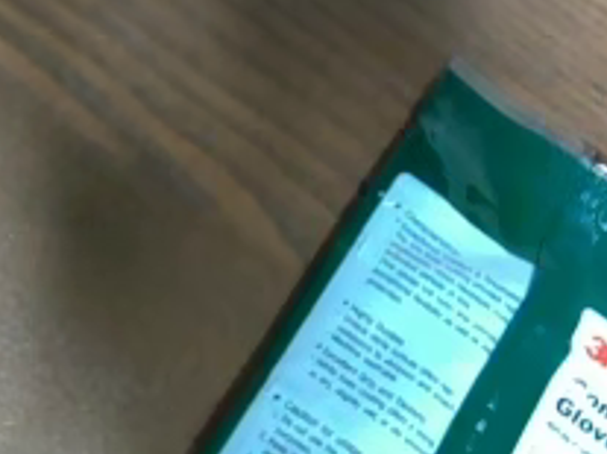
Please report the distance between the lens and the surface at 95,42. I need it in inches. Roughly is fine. The depth is 11 inches.
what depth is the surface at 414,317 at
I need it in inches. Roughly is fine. The surface at 414,317 sits about 11 inches away.
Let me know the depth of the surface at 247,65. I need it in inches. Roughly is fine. About 12 inches.
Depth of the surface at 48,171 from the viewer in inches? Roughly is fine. I'd estimate 11 inches.
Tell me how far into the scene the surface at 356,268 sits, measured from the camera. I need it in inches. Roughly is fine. Around 11 inches.
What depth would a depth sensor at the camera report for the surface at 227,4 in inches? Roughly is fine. Around 12 inches.
